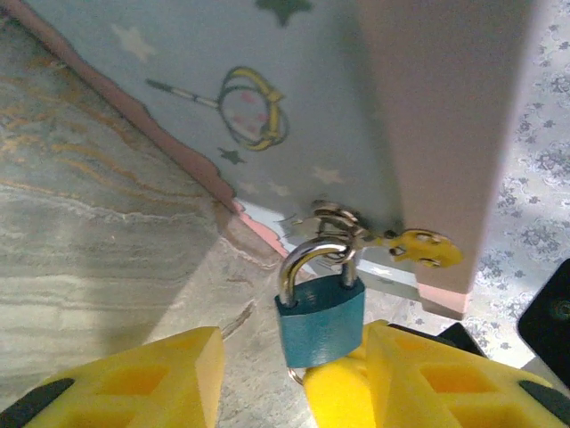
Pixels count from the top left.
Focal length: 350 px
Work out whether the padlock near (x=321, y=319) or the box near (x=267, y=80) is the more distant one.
the padlock
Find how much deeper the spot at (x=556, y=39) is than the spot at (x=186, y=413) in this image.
17.9 inches
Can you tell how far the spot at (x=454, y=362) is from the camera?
2.7 inches
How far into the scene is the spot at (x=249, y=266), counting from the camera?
5.3 inches
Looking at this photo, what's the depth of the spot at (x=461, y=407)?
2.2 inches
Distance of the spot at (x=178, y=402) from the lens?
2.4 inches
